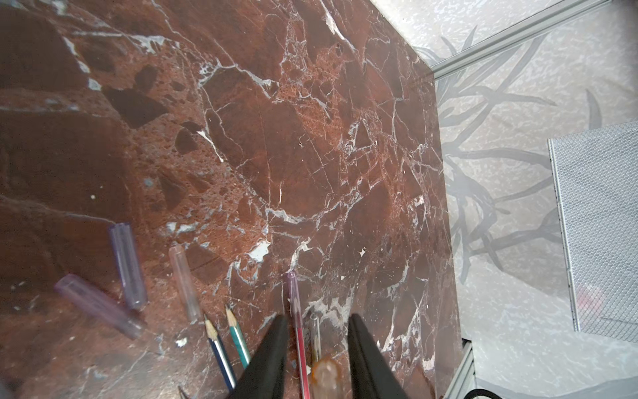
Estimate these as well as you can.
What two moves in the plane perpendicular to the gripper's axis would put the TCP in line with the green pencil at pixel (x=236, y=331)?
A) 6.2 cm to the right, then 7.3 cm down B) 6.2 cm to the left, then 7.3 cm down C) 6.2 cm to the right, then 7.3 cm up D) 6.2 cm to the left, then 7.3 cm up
B)

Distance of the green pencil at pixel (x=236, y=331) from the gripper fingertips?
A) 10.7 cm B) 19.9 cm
A)

